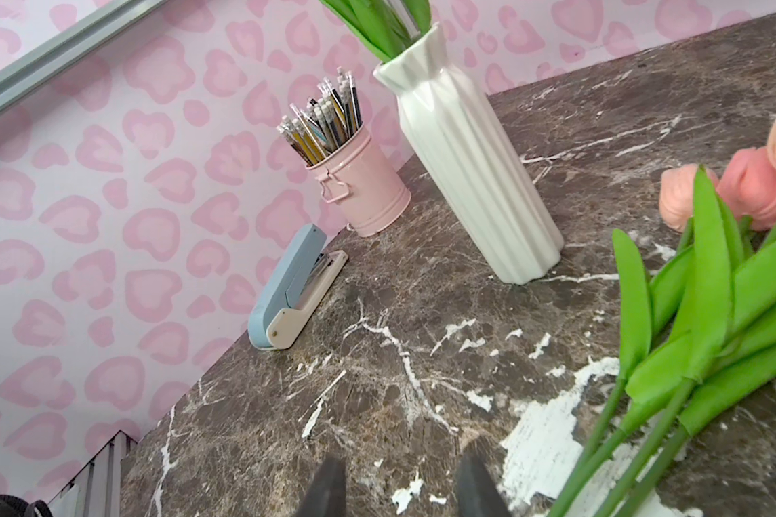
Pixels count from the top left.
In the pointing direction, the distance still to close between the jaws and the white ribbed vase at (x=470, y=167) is 22cm.
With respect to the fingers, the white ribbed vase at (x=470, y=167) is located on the right.
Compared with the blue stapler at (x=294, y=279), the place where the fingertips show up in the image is lower.
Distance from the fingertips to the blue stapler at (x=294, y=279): 45cm.
